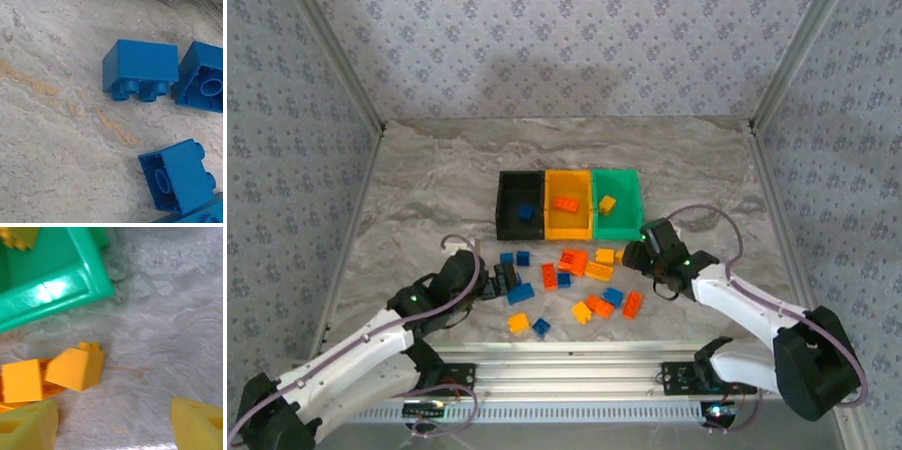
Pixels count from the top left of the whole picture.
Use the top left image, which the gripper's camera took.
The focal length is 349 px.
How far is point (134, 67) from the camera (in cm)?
16.7
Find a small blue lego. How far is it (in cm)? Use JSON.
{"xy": [176, 176], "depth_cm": 16.3}
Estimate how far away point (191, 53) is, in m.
0.186
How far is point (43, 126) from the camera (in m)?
0.178
